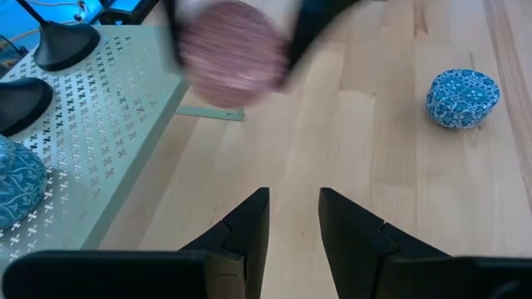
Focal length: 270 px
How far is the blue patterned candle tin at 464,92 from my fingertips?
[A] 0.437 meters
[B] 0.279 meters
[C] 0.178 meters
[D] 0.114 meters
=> [B] 0.279 meters
